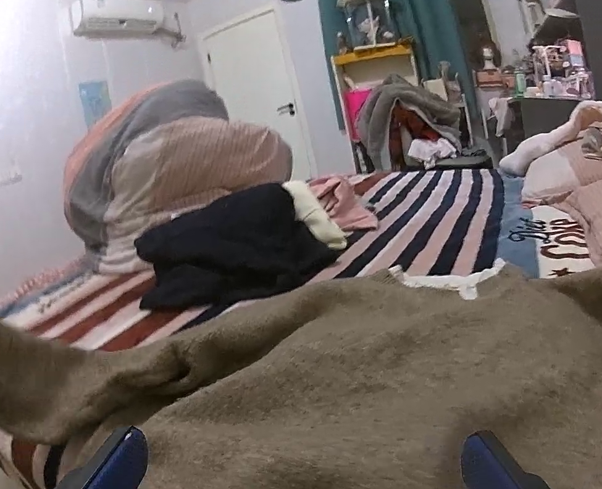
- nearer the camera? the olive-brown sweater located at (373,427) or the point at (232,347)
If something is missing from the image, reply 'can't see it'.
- the olive-brown sweater located at (373,427)
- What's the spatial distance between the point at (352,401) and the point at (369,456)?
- about 94 millimetres
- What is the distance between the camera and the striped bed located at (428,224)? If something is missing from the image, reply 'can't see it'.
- about 753 millimetres
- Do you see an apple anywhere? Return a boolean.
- false
